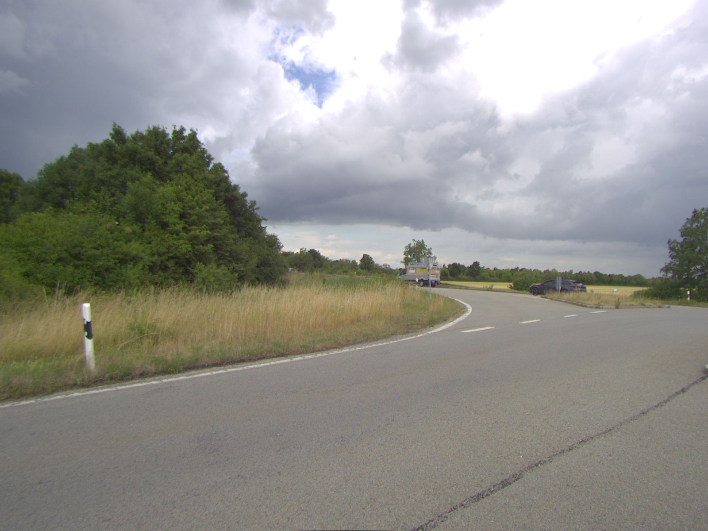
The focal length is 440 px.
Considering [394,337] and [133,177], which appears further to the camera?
[133,177]

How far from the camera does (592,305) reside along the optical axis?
1875cm

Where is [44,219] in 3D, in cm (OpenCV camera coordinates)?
(-1283, -182, 1798)

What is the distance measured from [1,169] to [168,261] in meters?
24.3

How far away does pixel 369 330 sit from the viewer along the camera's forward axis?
10.8 metres

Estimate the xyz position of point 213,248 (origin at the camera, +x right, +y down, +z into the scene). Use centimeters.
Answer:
(-794, -95, 2453)

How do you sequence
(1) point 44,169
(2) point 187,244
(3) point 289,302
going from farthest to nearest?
(1) point 44,169 → (2) point 187,244 → (3) point 289,302

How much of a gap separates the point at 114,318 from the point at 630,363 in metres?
9.95

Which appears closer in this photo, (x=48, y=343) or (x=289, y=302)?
(x=48, y=343)

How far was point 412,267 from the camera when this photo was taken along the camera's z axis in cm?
5088

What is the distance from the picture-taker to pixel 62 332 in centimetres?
810

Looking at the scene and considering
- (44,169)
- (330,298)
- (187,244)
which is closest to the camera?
(330,298)

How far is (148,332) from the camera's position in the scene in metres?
8.99

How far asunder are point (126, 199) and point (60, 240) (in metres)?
5.07

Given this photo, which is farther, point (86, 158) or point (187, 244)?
point (86, 158)

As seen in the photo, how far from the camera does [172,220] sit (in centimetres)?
2178

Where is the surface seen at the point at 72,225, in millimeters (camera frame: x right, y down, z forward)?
(-11121, -1488, 17105)

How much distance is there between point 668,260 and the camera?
41015 millimetres

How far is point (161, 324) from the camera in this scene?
927cm

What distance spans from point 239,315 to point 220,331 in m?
1.84

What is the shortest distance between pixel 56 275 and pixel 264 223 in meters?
24.5

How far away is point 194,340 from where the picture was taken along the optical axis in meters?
7.92

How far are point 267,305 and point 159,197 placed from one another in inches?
469
